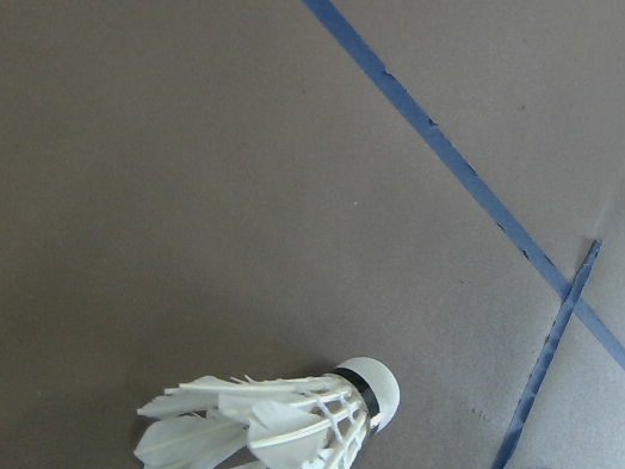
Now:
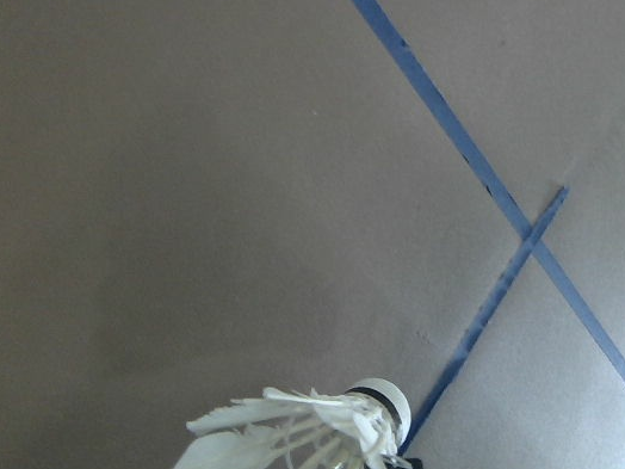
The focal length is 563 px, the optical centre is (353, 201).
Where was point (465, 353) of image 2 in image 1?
[520, 425]
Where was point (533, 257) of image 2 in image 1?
[575, 315]
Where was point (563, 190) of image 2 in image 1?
[596, 243]
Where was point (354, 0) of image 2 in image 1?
[382, 87]
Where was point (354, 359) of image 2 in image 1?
[414, 448]
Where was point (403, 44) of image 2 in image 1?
[431, 124]
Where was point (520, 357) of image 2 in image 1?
[573, 420]
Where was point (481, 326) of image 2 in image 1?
[533, 394]
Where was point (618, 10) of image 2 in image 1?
out of view
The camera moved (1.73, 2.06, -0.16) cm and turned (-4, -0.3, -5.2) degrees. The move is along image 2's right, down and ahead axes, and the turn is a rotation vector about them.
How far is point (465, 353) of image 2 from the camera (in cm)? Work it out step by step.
Same point in image 1: (520, 425)
Lens distortion: small
With the camera's turn undone = (520, 425) rotated by (4, 0.3, 5.2) degrees = (500, 395)
Parallax in y = 395 - 353 = 42 px
Pixels from centre = 395 - 201 = 194 px
Depth = (focal length · move down - pixels from centre · move ahead) / parallax = (563 · 2.06 - 194 · (-0.16)) / 42 = (1159.78 - (-31.04)) / 42 = 1190.82 / 42 = 28.4 cm
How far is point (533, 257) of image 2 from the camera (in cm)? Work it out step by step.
Same point in image 1: (575, 315)
Lens distortion: small
With the camera's turn undone = (575, 315) rotated by (4, 0.3, 5.2) degrees = (566, 294)
Parallax in y = 294 - 257 = 37 px
Pixels from centre = 294 - 201 = 93 px
Depth = (focal length · move down - pixels from centre · move ahead) / parallax = (563 · 2.06 - 93 · (-0.16)) / 37 = (1159.78 - (-14.88)) / 37 = 1174.66 / 37 = 31.7 cm
